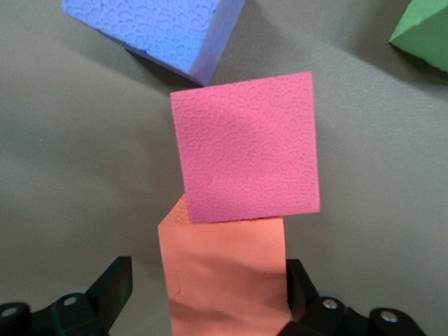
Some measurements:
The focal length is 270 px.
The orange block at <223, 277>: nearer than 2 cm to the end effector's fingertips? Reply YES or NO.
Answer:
NO
